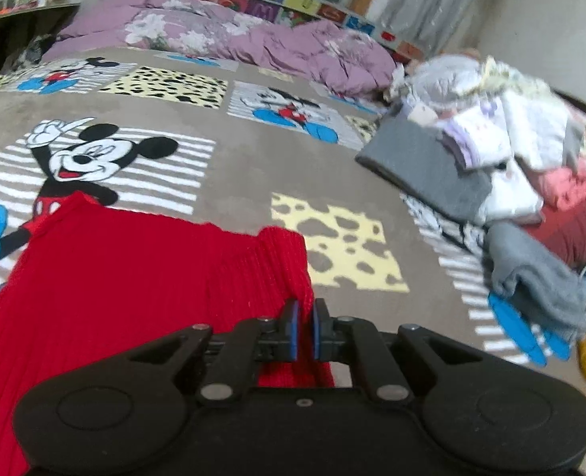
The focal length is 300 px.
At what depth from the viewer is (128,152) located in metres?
0.313

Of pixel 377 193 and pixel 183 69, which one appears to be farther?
pixel 183 69

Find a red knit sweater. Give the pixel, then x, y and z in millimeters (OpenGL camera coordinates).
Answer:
(115, 265), at (-128, -20, -186)

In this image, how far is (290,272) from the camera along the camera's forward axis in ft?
0.702

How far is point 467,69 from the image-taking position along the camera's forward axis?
74.5 centimetres

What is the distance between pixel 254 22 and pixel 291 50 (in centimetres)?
28.6

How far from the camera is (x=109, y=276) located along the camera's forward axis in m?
0.177

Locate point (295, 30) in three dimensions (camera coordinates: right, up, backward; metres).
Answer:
(0.001, 1.028, -1.221)

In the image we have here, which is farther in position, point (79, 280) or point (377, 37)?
point (377, 37)

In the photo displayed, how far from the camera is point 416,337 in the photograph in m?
0.084

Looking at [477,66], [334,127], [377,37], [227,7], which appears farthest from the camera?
[377,37]

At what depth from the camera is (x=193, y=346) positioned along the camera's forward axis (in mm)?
81

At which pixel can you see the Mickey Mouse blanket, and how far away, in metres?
[240, 185], 0.336 metres

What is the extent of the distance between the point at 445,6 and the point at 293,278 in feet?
6.103

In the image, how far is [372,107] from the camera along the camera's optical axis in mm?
1086

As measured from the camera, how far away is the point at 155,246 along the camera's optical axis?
215 millimetres

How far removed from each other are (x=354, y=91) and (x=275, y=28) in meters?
0.517

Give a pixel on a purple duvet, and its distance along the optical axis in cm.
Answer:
[264,42], 105.4 cm

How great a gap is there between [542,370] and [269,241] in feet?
1.208

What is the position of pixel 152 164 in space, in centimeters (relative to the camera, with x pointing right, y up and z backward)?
(-16.2, 8.4, -30.9)
